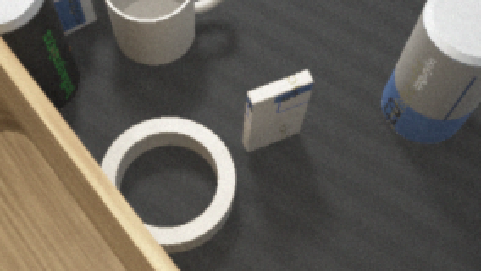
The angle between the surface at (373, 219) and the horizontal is 0 deg.
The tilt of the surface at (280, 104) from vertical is 0 deg.
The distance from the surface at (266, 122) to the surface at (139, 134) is 96 millimetres.
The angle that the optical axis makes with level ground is 64 deg.
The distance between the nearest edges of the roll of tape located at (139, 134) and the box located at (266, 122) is 18 millimetres.
